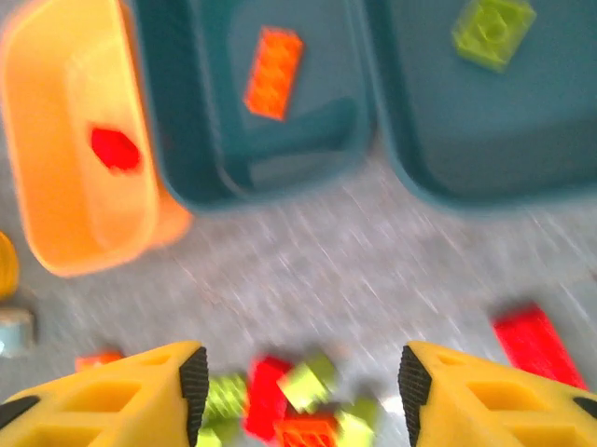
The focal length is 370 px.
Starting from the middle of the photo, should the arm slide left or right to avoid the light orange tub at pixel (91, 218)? right
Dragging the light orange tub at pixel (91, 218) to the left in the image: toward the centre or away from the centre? away from the centre
